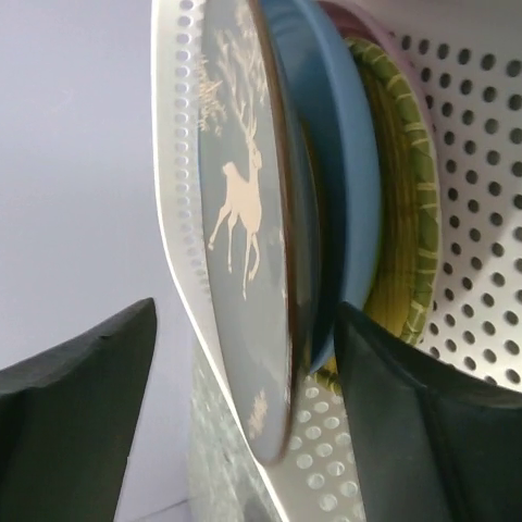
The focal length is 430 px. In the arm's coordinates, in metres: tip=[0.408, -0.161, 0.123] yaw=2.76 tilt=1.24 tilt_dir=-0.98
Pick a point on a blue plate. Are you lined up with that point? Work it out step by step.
Blue plate: pixel (325, 87)
Where the gripper would land if it went straight down: (389, 285)
Offset right in the image ≈ -0.007 m
Offset up in the image ≈ 0.075 m
Image right, in the arm's axes = (cos(yaw), sin(yaw)) = (cos(2.76), sin(2.76)) = (-0.928, 0.372)
Image up, in the arm's axes = (-sin(yaw), cos(yaw)) = (-0.372, -0.928)
Move = offset right * image right + offset up * image up = -0.007 * (-0.928, 0.372) + 0.075 * (-0.372, -0.928) = (-0.021, -0.072) m
New position = tip + move = (0.408, -0.161) + (-0.021, -0.072) = (0.387, -0.233) m
Distance to move = sqrt((-0.021)^2 + (-0.072)^2) = 0.075 m
Lined up (within 0.02 m)? 0.075 >= 0.02, so no
